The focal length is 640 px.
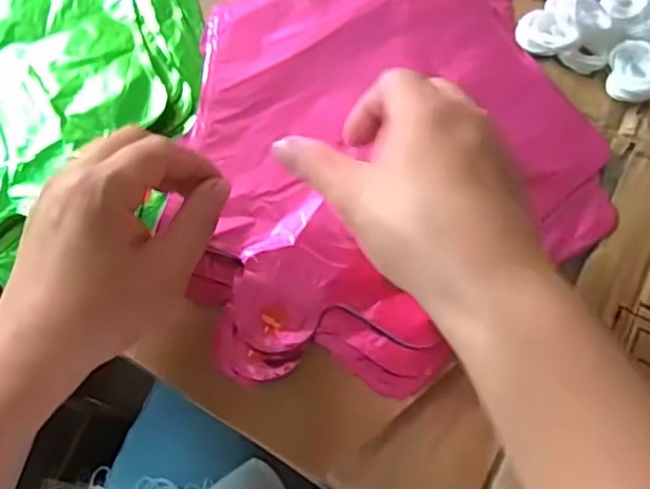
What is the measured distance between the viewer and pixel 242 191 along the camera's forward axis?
35.7 centimetres

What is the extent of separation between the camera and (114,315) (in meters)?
0.268

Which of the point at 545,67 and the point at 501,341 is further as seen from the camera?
the point at 545,67

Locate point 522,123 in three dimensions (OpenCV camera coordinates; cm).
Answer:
(11.2, -7.2, 37.9)

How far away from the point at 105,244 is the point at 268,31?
199 millimetres

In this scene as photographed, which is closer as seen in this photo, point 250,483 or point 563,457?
point 563,457

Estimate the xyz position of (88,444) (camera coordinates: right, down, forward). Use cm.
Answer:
(-28.2, 23.2, 76.3)

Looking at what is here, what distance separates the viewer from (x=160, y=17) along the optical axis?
401 mm

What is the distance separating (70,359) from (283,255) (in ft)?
0.400

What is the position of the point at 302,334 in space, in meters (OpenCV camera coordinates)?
(-0.014, 0.045, 0.336)

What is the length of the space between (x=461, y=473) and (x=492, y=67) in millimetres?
228

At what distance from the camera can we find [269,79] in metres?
0.385

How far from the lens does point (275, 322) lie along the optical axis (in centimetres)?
33.5

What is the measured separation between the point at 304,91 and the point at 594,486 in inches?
9.95

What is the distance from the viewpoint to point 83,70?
0.387 meters

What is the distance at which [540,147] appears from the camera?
0.376 m

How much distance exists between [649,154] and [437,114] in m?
0.182

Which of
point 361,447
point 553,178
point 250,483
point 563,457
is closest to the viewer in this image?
point 563,457

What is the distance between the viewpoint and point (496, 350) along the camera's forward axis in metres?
0.231

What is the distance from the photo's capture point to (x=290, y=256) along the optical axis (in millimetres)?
343

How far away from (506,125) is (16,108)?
0.296 metres

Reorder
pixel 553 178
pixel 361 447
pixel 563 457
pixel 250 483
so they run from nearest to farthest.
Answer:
pixel 563 457, pixel 361 447, pixel 553 178, pixel 250 483

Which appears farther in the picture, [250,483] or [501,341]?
[250,483]
